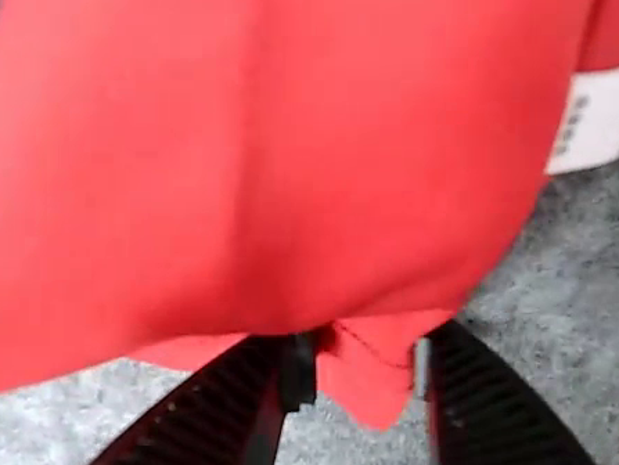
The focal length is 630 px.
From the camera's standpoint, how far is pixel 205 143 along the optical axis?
0.10 m

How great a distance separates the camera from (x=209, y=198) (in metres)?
0.10

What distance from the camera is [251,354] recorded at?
116mm

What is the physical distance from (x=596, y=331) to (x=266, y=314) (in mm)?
67

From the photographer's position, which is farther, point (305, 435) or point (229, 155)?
point (305, 435)

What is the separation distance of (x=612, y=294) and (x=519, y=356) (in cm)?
2.2

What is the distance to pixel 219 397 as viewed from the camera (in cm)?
10.4

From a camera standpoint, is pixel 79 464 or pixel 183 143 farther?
pixel 79 464

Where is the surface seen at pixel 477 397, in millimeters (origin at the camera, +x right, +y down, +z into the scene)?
(26, 25, 96)

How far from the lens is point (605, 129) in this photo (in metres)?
0.10

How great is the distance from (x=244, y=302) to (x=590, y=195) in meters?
0.07

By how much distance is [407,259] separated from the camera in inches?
4.14

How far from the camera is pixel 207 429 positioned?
9.6cm

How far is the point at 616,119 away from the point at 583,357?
0.170 feet

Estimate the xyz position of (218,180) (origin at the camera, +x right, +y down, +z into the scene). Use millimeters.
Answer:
(-14, -8, 99)

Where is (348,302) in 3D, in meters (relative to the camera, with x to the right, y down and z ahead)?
(0.007, 0.012, 0.111)

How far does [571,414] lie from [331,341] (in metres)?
0.06

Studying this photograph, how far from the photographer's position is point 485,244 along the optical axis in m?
0.10

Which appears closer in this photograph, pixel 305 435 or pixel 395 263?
pixel 395 263

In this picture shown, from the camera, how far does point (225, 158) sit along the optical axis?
98 millimetres

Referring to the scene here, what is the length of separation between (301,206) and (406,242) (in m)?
0.02
